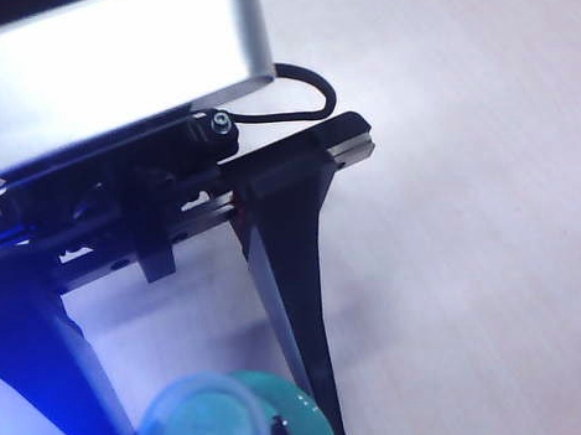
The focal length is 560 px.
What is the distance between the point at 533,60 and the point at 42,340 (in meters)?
0.256

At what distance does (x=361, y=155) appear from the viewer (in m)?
0.189

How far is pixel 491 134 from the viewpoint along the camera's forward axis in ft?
0.867

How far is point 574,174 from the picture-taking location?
24.9 cm

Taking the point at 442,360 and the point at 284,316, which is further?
the point at 442,360

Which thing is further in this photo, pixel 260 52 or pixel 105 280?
pixel 105 280

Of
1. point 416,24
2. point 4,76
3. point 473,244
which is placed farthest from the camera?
point 416,24

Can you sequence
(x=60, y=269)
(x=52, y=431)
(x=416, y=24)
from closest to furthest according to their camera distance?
1. (x=60, y=269)
2. (x=52, y=431)
3. (x=416, y=24)

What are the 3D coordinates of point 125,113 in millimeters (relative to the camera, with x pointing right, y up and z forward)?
(-28, 18, 94)

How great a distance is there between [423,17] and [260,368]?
207 mm

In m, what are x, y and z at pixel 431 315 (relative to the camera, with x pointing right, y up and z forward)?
(0.055, -0.038, 0.224)

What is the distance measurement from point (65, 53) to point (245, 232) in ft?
0.299

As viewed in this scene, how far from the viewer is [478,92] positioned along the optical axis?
27.7 cm

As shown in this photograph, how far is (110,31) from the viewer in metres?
0.092

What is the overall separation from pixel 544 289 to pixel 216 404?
6.58 inches

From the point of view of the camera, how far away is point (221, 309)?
0.234 meters

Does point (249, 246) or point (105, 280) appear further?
point (105, 280)

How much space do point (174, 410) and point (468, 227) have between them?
0.575ft

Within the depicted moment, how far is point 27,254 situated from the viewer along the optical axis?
15.5 cm

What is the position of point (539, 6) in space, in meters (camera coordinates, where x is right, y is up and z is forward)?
(0.132, 0.112, 0.303)

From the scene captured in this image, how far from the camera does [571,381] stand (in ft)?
0.678

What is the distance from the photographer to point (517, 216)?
9.51 inches

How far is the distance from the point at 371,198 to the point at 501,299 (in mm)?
68
